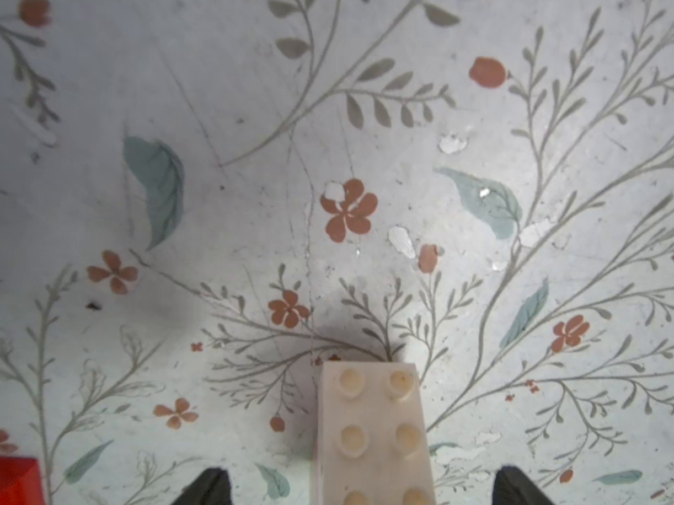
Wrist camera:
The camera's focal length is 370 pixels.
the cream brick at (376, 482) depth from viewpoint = 9.9 centimeters
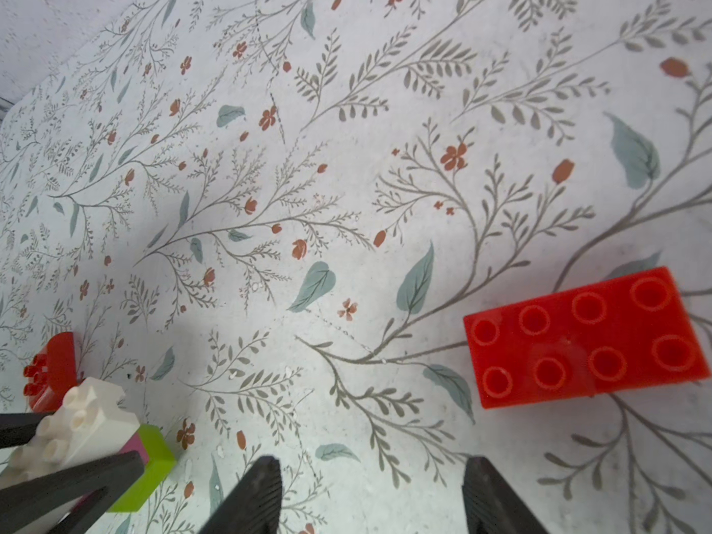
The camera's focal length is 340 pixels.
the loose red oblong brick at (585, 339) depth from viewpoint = 10.8 centimeters
